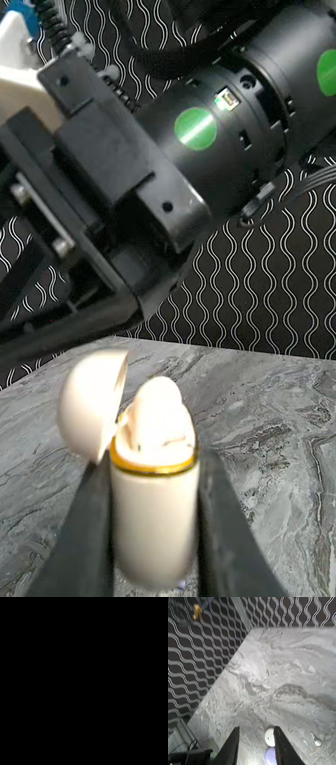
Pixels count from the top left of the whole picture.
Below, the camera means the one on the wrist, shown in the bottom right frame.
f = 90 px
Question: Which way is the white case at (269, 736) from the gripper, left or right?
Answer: Right.

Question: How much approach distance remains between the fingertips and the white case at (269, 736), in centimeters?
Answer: 13 centimeters.

